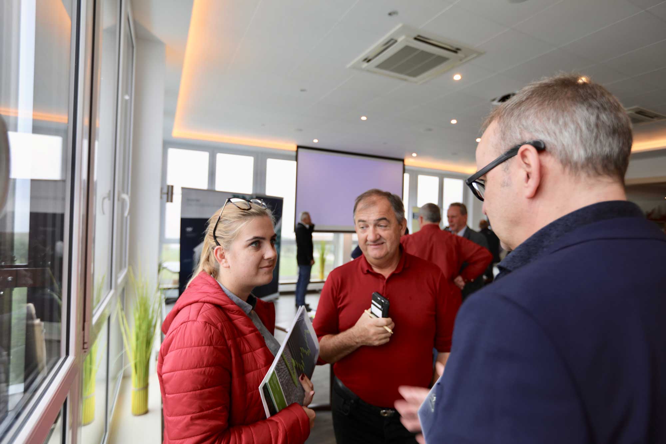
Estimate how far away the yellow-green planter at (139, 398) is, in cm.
243.9
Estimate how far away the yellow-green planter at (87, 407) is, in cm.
171.1
